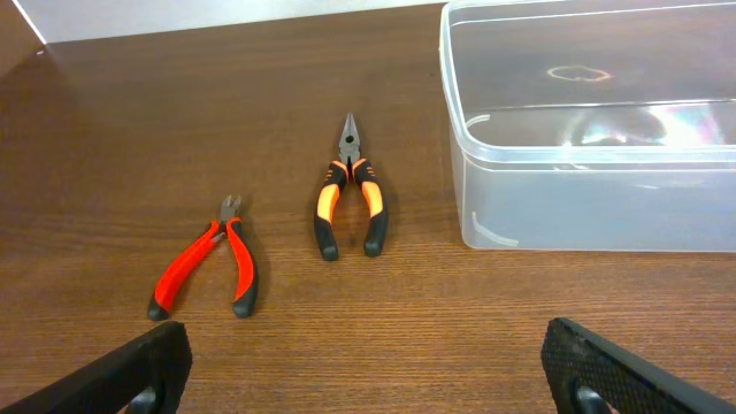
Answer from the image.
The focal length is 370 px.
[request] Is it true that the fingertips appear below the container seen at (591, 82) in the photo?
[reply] Yes.
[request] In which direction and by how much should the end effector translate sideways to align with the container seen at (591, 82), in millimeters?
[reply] Best guess: 192 millimeters to the right.
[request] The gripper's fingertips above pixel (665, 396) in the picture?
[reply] Yes.
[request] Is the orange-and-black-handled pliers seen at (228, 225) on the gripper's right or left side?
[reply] The answer is left.
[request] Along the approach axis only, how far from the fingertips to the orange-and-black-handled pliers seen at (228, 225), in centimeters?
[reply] 17.5 centimeters.
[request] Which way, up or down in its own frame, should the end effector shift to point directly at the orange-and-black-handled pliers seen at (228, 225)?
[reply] Move the gripper down.
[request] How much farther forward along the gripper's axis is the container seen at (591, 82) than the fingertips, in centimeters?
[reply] The container seen at (591, 82) is 26.4 centimeters ahead.
